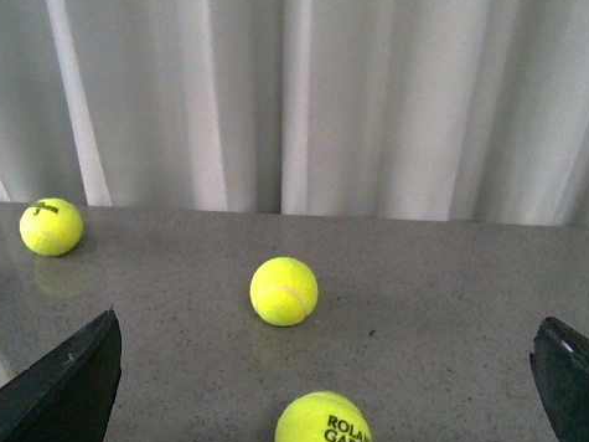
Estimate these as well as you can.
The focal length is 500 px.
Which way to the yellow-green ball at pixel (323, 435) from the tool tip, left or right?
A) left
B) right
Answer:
B) right
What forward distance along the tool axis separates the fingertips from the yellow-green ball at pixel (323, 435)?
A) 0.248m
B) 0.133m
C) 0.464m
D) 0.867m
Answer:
B) 0.133m
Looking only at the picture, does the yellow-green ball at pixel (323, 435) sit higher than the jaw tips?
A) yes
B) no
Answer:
B) no
